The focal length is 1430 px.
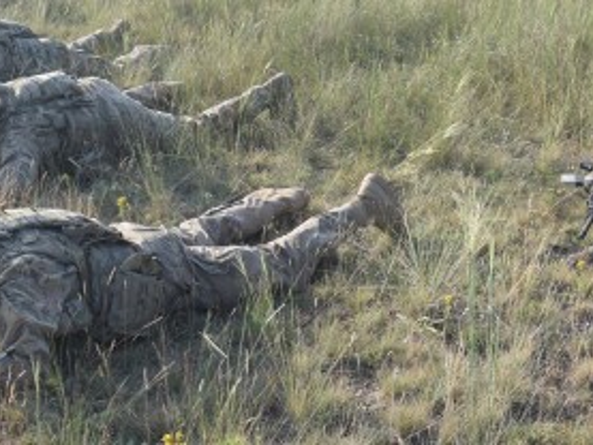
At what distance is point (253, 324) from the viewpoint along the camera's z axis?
250 inches

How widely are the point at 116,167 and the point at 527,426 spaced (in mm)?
3743

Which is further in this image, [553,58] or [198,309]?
[553,58]

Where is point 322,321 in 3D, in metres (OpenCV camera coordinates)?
(0.12, 0.45, 6.43)

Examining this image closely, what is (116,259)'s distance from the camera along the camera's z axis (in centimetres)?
619

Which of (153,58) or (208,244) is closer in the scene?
(208,244)

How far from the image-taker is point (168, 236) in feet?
21.5

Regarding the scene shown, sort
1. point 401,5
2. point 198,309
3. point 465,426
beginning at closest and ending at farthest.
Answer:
point 465,426
point 198,309
point 401,5

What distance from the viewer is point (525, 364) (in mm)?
5928

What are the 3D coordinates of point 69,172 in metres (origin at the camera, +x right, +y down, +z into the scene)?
(-1.33, -0.30, 8.41)

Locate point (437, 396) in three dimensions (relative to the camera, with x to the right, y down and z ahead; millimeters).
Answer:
(561, 693, 5666)

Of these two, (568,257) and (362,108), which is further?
(362,108)

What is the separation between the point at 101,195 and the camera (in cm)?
811

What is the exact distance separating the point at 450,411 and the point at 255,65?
4709 millimetres

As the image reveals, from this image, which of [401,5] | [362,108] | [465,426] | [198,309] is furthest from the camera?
[401,5]

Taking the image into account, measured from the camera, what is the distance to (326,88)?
9.27 m

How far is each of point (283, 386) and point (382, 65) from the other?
14.4 feet

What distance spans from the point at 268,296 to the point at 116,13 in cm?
576

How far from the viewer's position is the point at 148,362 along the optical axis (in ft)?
20.3

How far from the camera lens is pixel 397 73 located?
30.6ft

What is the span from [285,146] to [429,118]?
899 mm

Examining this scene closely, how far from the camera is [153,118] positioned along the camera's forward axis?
8666 millimetres

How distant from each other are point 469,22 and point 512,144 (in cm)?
182
